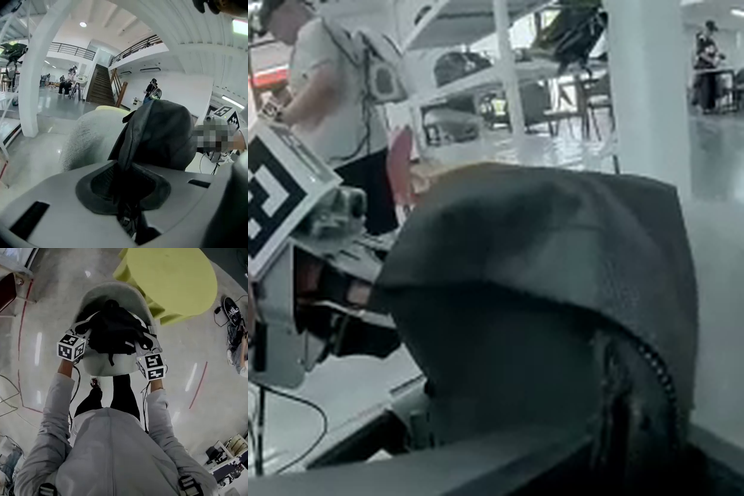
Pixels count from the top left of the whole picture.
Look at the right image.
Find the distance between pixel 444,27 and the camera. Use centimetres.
Roughly 209.2 cm from the viewpoint.

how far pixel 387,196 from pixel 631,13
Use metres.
Roughly 1.317 m in a straight line.

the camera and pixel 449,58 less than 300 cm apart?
Yes.

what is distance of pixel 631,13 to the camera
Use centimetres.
Pixel 631,13 sits about 113.3 cm away.

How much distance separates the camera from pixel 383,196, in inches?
Close to 68.6 in.

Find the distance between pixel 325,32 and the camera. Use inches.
Pixel 325,32 sits about 55.4 in away.

